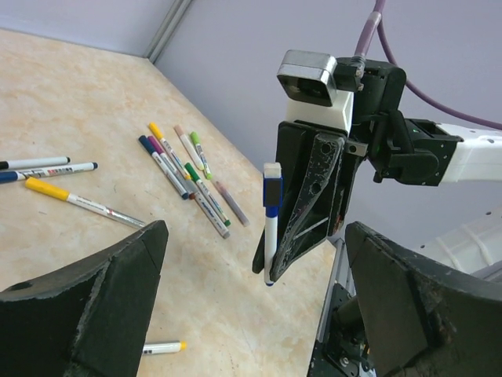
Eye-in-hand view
(1) Would a 20 cm advance of the TCP along its approach vector fall short of the yellow cap at column 34, row 184? Yes or no?
Solution: No.
(2) Fingertips: closer than 34 cm to the blue cap at column 143, row 140? Yes or no?
Solution: No.
(3) sideways offset the yellow cap at column 34, row 184 vs gripper
(in cm) Round it. Positive means right.
Solution: -24
(4) What is the Euclidean distance from the gripper fingertips to the blue-capped pen at column 272, row 172? (in cm) Round it.
Solution: 7
